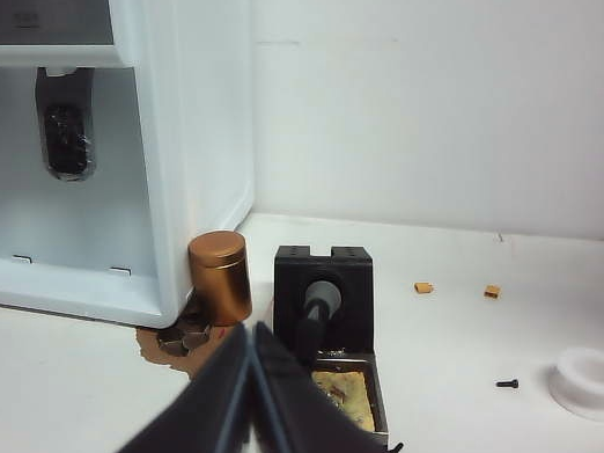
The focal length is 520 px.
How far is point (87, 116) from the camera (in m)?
0.368
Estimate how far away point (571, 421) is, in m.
0.325
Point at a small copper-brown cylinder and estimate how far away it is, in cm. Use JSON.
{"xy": [216, 251], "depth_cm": 41.0}
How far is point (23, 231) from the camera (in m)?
0.481
